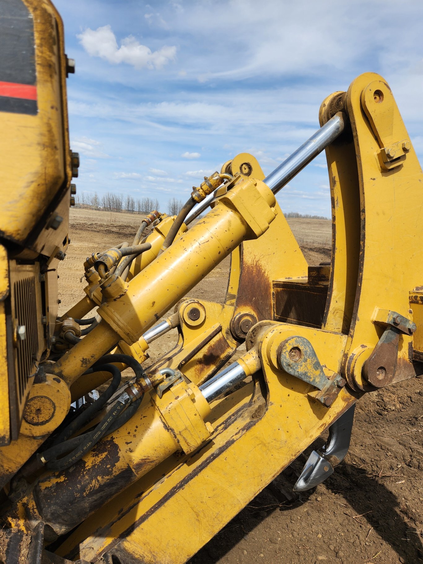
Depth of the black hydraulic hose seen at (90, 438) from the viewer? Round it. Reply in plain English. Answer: That's 1.8 m.
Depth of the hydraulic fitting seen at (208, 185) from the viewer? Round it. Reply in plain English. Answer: That's 2.1 m.
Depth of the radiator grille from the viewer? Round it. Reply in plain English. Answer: That's 1.6 m.
